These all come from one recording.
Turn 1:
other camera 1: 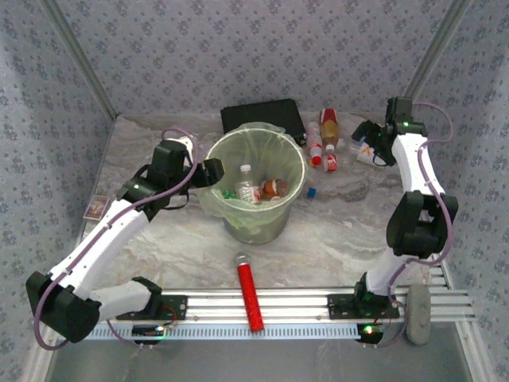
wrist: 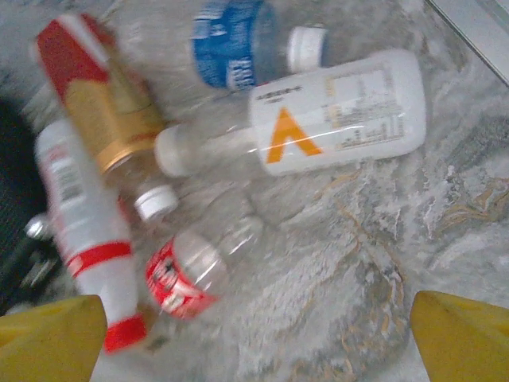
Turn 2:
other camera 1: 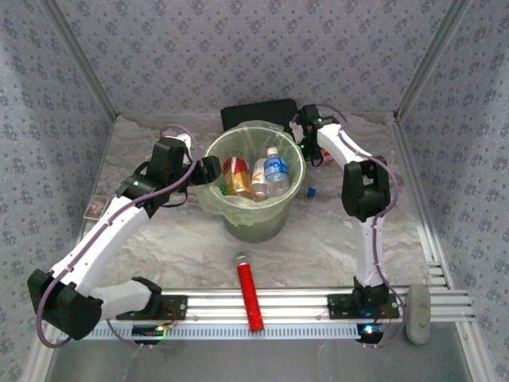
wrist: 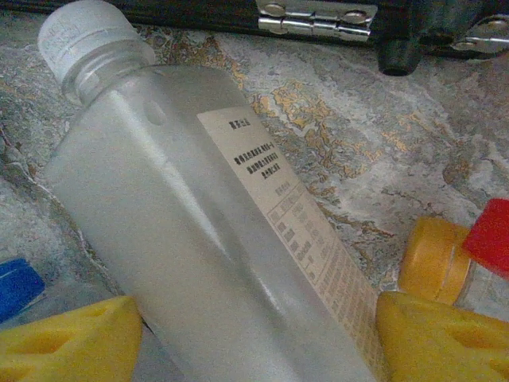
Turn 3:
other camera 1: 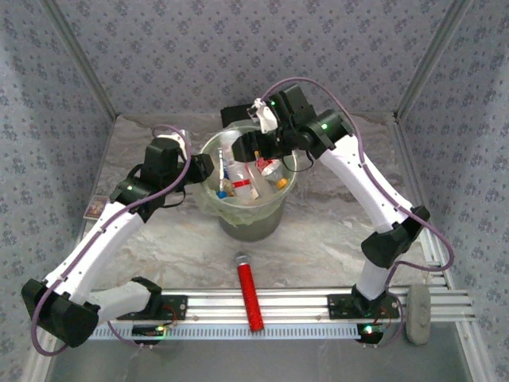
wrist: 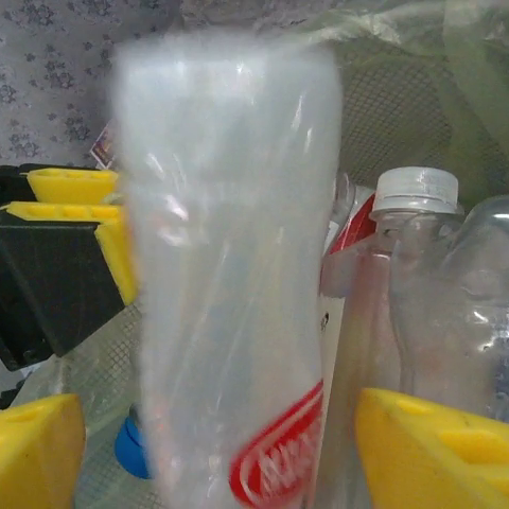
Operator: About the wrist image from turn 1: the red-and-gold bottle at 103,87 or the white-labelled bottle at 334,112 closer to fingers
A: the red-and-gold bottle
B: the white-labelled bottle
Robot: B
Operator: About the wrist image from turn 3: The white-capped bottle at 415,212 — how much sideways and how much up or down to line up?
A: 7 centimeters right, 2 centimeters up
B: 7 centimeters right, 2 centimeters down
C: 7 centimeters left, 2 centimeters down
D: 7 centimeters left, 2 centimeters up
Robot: A
